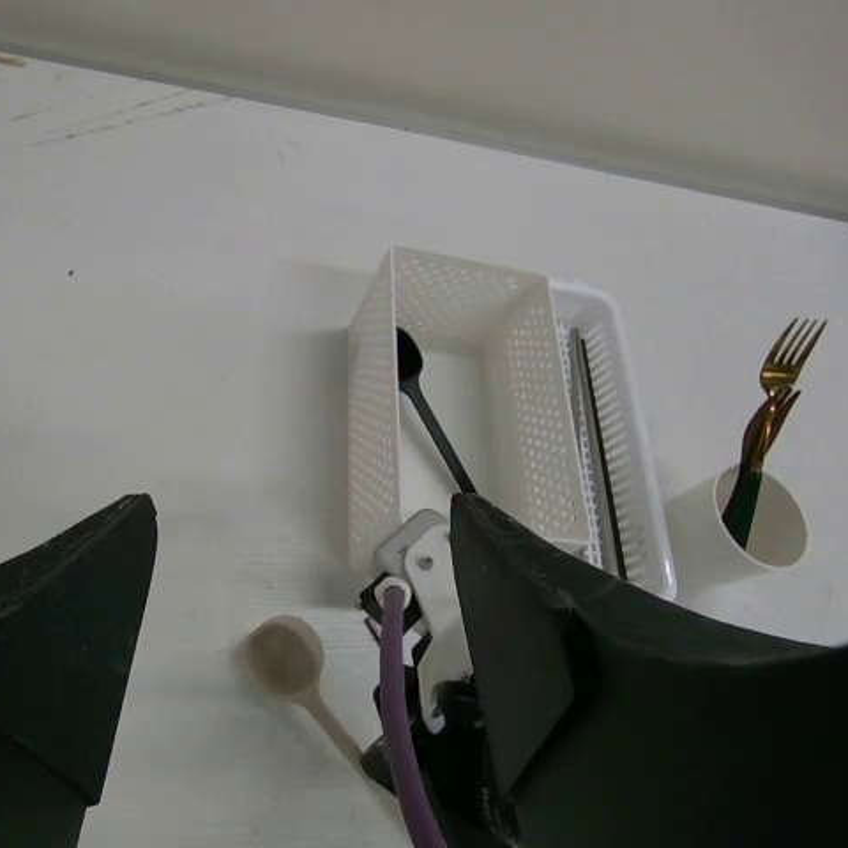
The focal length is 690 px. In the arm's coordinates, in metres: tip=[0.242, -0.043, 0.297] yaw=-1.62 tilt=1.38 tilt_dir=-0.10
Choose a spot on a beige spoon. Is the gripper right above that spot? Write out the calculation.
Beige spoon: pixel (281, 649)
Where the gripper would land: (185, 691)
Error right in the image ≈ 0.056 m
Error up in the image ≈ 0.026 m
Image right, in the arm's axes = (cos(yaw), sin(yaw)) = (cos(-1.62), sin(-1.62)) = (-0.049, -0.999)
Image up, in the arm's axes = (-sin(yaw), cos(yaw)) = (0.999, -0.049)
Move = error right × image right + error up × image up = 0.056 × (-0.049, -0.999) + 0.026 × (0.999, -0.049) = (0.023, -0.057) m
Goal = tip + move = (0.242, -0.043) + (0.023, -0.057) = (0.265, -0.100) m
Distance to move = √(0.023² + (-0.057)²) = 0.061 m
Lined up (within 0.02 m)? 0.061 ≥ 0.02, so no
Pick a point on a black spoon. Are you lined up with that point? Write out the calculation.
Black spoon: pixel (412, 363)
Where the gripper would land: (185, 691)
Error right in the image ≈ 0.142 m
Error up in the image ≈ 0.227 m
Image right, in the arm's axes = (cos(yaw), sin(yaw)) = (cos(-1.62), sin(-1.62)) = (-0.049, -0.999)
Image up, in the arm's axes = (-sin(yaw), cos(yaw)) = (0.999, -0.049)
Move = error right × image right + error up × image up = 0.142 × (-0.049, -0.999) + 0.227 × (0.999, -0.049) = (0.220, -0.153) m
Goal = tip + move = (0.242, -0.043) + (0.220, -0.153) = (0.462, -0.196) m
Distance to move = √(0.220² + (-0.153)²) = 0.268 m
Lined up (within 0.02 m)? 0.268 ≥ 0.02, so no
